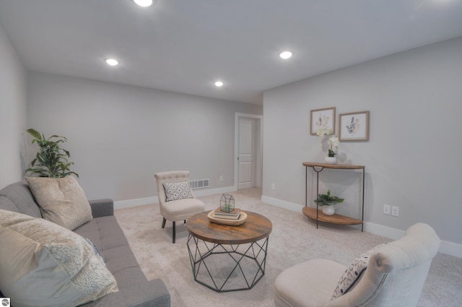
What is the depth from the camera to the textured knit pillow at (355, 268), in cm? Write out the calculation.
Opposite edges: (386, 243), (331, 300)
Physical size across the view ≈ 33.8 cm
Apparent size = √((386 − 331)² + (300 − 243)²) = 79 px
Focal length ≈ 210 px
Distance = focal length × physical size ÷ apparent size = 210 × 33.8 ÷ 79 = 89.8 cm
